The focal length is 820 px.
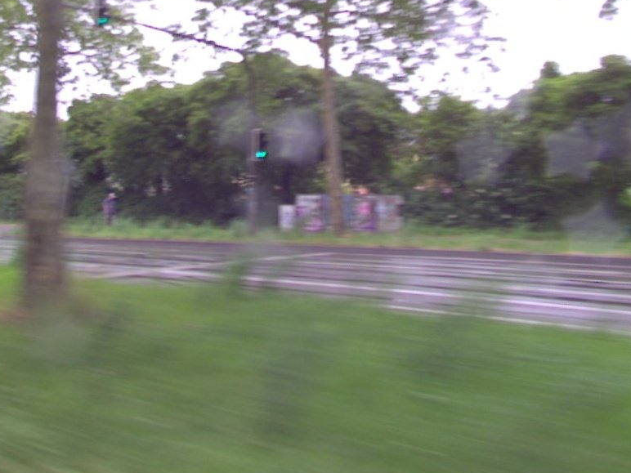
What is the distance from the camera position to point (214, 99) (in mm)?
31012

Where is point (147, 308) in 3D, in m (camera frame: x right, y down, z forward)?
(-1.98, 0.82, 9.57)

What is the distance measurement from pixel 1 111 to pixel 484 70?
27312mm

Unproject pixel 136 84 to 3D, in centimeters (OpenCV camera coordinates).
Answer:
(-703, -578, 3122)

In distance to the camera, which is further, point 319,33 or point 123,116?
point 123,116

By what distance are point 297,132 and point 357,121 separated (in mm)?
2510

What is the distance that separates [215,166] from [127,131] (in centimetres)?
505

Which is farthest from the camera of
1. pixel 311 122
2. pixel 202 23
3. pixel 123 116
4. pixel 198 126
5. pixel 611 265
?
pixel 123 116

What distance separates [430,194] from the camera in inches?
1306

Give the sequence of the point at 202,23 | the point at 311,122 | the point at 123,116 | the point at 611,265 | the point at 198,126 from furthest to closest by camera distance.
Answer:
the point at 123,116 → the point at 198,126 → the point at 311,122 → the point at 202,23 → the point at 611,265

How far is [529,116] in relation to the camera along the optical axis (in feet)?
84.5

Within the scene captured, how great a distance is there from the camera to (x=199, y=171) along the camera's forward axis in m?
35.9

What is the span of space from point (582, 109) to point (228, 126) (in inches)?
509

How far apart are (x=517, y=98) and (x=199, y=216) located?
14.2 meters

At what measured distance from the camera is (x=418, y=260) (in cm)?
1911

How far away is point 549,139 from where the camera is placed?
976 inches

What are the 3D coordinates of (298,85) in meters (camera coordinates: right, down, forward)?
(-0.61, -5.29, 29.08)

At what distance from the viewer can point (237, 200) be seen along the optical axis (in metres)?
34.8

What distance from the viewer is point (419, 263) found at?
19094 millimetres

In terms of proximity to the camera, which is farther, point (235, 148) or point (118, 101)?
point (118, 101)

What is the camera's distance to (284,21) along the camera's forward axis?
73.4 ft

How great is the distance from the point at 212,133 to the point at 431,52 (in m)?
10.2

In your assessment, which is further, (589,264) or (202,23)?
(202,23)
